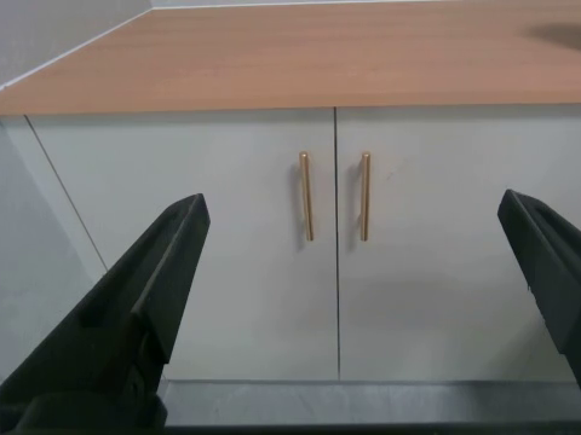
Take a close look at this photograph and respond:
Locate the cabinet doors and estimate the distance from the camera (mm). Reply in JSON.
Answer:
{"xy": [328, 230], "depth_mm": 599}

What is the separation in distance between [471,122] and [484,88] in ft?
0.141

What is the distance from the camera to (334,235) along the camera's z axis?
60.5 cm

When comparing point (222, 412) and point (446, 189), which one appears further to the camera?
point (222, 412)

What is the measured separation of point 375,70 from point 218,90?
206 millimetres

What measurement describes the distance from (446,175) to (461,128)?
70 millimetres

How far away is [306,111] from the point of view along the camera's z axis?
484 millimetres

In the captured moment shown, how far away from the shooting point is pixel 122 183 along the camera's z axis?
0.575 m

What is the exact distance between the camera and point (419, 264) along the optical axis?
62.7 centimetres

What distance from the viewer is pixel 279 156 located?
0.527 meters

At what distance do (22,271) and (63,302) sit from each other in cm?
9.7

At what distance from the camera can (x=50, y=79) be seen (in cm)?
56.9

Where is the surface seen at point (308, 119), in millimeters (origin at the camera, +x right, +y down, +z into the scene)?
(23, -121, 490)

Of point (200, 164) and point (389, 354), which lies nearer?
point (200, 164)

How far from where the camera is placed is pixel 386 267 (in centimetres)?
63.9

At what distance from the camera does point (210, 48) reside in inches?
25.79

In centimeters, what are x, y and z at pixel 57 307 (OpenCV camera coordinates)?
(-35.5, 13.9, 63.7)

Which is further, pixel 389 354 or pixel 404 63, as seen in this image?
pixel 389 354
